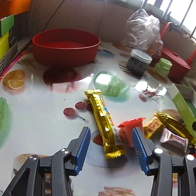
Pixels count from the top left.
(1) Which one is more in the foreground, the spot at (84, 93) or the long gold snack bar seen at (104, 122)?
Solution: the long gold snack bar seen at (104, 122)
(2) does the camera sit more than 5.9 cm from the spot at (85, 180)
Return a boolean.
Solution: true
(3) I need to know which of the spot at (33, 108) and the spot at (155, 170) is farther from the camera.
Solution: the spot at (33, 108)
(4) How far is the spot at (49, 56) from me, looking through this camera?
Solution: 24.2 cm
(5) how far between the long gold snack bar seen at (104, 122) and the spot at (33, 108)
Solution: 13.0 cm
